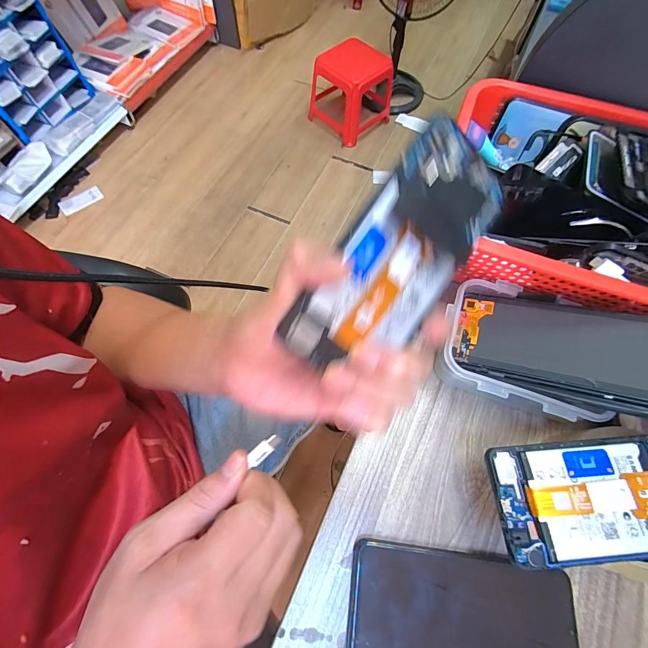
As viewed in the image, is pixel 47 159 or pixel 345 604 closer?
pixel 345 604

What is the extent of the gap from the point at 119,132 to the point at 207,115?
39.1 cm

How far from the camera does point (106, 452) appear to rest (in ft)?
0.90

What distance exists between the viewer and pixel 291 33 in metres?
1.78

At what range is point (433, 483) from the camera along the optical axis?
0.29 m

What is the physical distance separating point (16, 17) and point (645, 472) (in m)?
1.85

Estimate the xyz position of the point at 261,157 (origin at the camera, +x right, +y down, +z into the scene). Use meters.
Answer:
(-0.270, -0.719, 1.468)

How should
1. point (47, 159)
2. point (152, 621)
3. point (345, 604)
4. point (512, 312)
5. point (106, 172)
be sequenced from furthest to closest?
point (106, 172) > point (47, 159) > point (512, 312) > point (345, 604) > point (152, 621)

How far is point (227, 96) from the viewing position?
1.64 m

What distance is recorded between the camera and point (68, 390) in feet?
0.77

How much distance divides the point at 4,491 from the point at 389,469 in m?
0.26

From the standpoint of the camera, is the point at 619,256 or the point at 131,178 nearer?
the point at 619,256

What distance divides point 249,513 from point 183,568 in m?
0.04

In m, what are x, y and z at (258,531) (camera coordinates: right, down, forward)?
(-0.036, 0.114, 0.187)

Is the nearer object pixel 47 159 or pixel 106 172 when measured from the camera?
pixel 47 159

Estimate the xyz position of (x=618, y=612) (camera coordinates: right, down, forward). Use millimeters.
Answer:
(221, 216, 255)

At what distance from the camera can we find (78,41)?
1.43m

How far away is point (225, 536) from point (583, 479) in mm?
240

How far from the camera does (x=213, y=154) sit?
1.52m

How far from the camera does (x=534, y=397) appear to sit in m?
0.27

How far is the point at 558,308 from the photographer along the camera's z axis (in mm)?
285

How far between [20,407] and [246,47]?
205.8 cm

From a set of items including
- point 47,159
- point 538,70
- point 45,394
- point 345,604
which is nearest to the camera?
point 45,394
